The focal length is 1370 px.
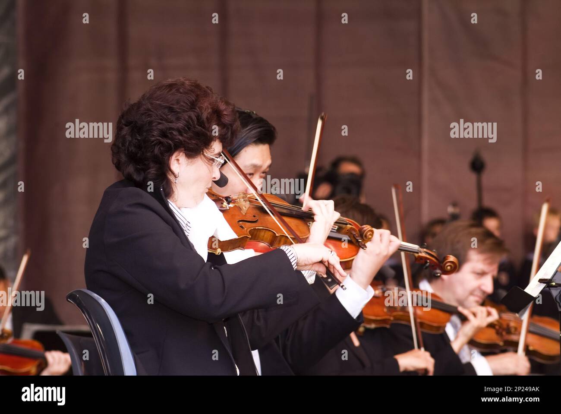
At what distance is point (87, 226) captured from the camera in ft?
28.1

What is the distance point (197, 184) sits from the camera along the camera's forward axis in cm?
316

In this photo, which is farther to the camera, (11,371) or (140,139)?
(11,371)

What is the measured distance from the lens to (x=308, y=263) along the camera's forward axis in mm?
3074

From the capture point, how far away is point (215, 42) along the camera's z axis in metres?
8.66

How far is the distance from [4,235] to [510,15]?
350 cm

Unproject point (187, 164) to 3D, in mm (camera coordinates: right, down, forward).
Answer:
(-211, -98, 3129)

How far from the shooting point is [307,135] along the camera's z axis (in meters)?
8.59

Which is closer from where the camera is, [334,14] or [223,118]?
[223,118]

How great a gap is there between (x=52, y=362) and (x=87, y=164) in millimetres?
3031

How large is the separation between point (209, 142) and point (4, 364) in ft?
9.49

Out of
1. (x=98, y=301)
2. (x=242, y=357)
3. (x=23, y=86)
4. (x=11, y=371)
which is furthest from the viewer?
(x=23, y=86)

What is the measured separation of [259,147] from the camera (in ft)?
13.9

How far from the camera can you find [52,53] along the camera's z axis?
8.52 meters

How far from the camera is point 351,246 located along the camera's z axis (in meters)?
3.97

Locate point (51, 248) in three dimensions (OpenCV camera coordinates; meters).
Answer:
(-1.43, 0.26, 8.52)

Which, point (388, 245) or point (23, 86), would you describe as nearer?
point (388, 245)

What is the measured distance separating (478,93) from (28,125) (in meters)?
2.87

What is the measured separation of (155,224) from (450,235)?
2.94 m

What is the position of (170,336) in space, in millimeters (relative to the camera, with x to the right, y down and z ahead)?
(-236, 277, 2937)

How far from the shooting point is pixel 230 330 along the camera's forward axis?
329 cm

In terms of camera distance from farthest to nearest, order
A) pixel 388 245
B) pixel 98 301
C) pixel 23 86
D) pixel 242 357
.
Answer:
pixel 23 86 > pixel 388 245 > pixel 242 357 > pixel 98 301

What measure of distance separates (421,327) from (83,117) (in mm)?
3875
